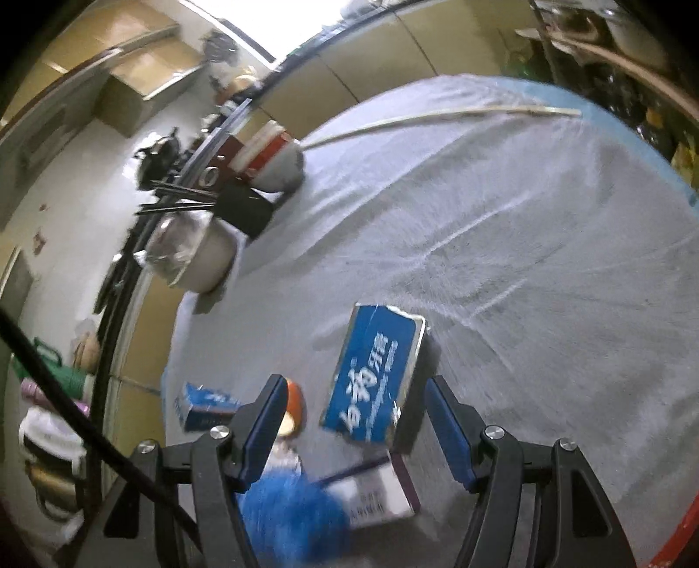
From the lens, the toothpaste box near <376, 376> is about 0.157 metres away.
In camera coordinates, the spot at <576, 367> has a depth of 0.116 metres.
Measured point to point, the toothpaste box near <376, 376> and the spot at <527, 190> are 0.193 metres apart.
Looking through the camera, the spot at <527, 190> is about 0.176 metres away.
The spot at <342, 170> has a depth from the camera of 0.354 metres.
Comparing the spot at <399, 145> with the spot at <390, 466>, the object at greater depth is the spot at <399, 145>.
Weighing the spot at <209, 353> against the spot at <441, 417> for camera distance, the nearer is the spot at <441, 417>.
